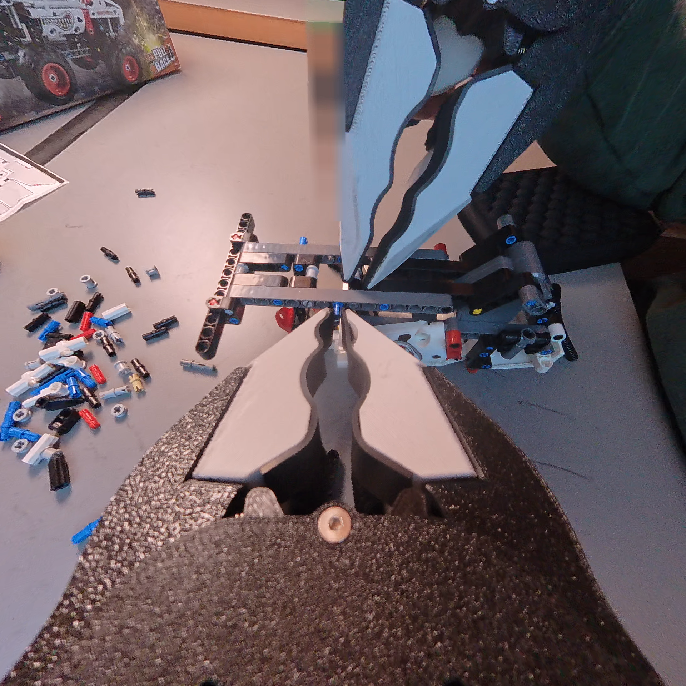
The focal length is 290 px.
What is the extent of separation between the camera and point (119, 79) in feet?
1.210

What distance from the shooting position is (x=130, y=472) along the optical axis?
0.549 ft

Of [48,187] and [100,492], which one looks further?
[48,187]

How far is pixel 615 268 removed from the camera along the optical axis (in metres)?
0.265

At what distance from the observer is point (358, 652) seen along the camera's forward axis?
39mm

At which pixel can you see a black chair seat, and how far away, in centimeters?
[556,215], 26.6 centimeters

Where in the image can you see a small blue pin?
(336, 306)

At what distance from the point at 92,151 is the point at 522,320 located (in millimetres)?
450

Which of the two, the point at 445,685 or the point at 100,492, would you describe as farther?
the point at 100,492

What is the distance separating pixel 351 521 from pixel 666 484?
23.9 centimetres

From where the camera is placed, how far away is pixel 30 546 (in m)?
0.149

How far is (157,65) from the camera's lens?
39.0 cm

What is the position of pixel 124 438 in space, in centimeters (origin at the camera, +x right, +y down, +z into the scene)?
(-13.3, 5.9, 17.6)

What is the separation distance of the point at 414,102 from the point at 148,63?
0.482m

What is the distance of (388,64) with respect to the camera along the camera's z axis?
0.106 m

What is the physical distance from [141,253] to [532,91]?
284 mm

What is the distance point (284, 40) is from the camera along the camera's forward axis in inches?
18.14

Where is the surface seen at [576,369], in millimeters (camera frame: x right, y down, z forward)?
(173, 19, 213)

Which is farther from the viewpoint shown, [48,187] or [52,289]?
[48,187]
